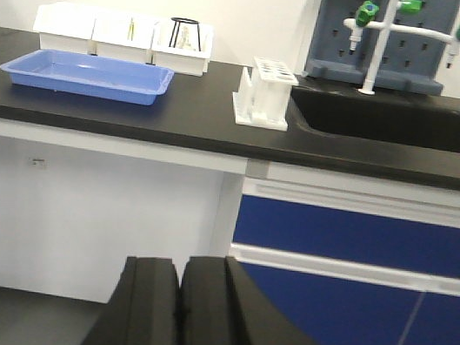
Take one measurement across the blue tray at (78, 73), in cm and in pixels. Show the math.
Physical size ≈ 32.8 cm
Endpoints: (8, 62), (166, 87)
Size in pixels = √((166 - 8)² + (87 - 62)²) = 160 px
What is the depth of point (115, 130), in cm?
74.8
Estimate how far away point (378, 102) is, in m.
1.216
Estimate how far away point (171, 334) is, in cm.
8.5
